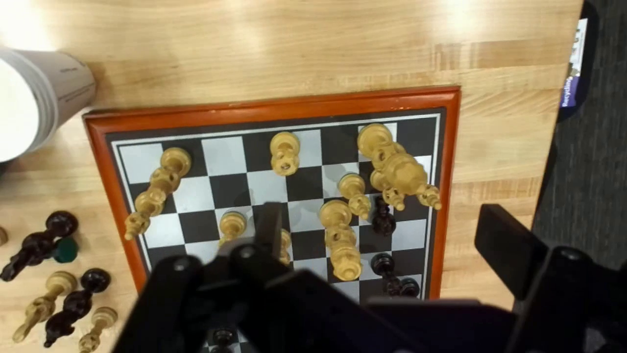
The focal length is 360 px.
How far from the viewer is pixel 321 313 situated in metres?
0.082

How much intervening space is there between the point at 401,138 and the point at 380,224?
100 millimetres

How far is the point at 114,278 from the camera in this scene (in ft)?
1.429

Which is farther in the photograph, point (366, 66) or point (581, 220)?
point (581, 220)

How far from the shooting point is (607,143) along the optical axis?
162.9 centimetres

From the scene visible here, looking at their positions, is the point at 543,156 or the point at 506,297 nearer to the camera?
the point at 543,156

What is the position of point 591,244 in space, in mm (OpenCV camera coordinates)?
(1432, 348, 1858)

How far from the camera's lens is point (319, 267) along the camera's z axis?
1.421ft

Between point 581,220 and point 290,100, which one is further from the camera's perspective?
point 581,220

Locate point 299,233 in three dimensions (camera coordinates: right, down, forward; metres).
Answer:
(-0.018, 0.063, 0.410)

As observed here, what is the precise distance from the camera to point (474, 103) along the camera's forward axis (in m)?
0.389

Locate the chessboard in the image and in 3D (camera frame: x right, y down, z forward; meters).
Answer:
(275, 109), at (-0.039, -0.068, 0.357)

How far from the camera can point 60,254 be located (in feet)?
1.264

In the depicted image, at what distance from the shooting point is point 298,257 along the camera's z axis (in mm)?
423

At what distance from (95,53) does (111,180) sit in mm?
123

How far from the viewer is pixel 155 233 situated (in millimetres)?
393

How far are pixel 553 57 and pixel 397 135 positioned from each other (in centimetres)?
18.2

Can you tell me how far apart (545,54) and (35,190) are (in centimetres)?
55.5
